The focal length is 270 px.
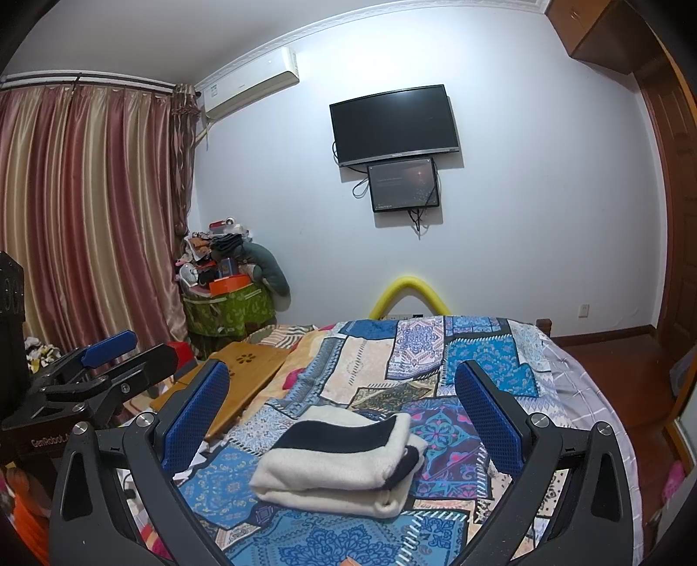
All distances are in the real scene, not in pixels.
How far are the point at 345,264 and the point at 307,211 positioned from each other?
1.469 ft

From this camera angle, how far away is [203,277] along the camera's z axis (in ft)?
5.775

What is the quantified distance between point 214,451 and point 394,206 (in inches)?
57.54

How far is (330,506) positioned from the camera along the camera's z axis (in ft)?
0.867

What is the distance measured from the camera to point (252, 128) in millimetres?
1750

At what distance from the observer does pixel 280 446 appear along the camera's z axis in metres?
0.353

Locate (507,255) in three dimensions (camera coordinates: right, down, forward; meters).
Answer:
(1.020, -0.203, 1.411)

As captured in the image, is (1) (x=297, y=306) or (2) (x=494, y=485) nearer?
(2) (x=494, y=485)

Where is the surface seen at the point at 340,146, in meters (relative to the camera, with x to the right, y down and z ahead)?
(0.004, -0.887, 1.507)

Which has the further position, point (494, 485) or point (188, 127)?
point (188, 127)

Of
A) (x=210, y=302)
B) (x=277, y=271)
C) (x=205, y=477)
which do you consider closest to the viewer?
(x=205, y=477)

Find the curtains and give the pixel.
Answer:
(87, 209)

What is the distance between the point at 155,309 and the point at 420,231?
6.018 ft

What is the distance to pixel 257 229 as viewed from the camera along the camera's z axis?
1.963 m

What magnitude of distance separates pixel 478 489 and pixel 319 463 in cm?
24.3

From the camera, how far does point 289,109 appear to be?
161.1 centimetres

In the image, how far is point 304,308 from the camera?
2.003 meters

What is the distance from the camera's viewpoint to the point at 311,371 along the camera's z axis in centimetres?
80.4
